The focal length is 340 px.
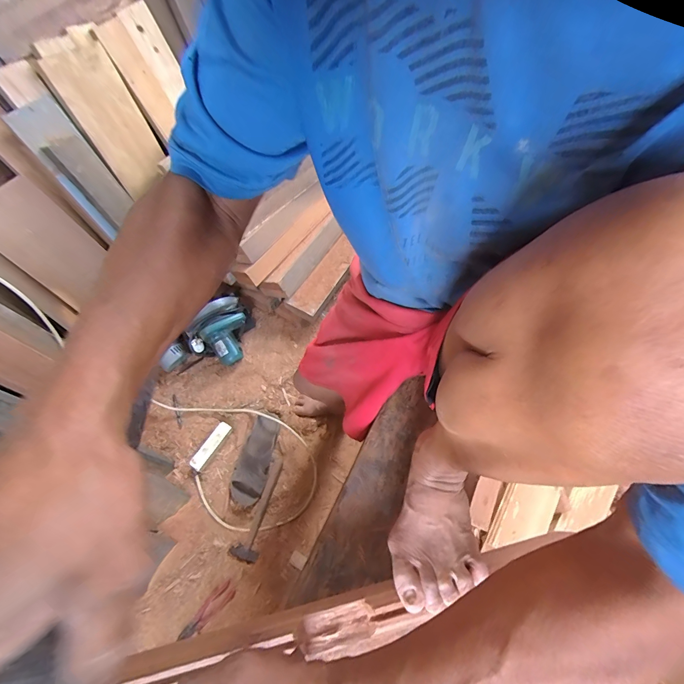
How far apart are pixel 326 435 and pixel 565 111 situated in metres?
1.126

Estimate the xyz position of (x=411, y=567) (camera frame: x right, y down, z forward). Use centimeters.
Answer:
(7.8, 25.3, 38.8)

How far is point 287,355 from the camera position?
1.311 metres

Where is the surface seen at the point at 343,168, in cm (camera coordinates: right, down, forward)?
(0.1, -13.9, 27.5)

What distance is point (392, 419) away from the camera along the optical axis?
22.08 inches

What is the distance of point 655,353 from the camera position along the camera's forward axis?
0.117m

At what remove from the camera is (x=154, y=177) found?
56.44 inches

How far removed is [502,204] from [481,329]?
95mm

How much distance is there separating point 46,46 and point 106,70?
0.163 m

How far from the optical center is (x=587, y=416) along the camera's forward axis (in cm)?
13.9

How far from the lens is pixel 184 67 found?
0.242 meters

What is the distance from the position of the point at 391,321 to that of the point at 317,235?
38.44 inches

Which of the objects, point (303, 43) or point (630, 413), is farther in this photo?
point (303, 43)

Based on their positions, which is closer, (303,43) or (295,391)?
(303,43)

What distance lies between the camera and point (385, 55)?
195 mm

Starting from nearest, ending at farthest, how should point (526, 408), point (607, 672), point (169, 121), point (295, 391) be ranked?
1. point (526, 408)
2. point (607, 672)
3. point (295, 391)
4. point (169, 121)

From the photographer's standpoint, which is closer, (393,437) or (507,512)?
(393,437)

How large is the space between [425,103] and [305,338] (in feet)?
3.715

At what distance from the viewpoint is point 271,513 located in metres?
1.070

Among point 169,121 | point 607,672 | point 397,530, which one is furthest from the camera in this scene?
point 169,121

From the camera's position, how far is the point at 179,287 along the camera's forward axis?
0.774 ft

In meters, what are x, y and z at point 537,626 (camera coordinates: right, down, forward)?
(0.121, 0.176, 0.213)
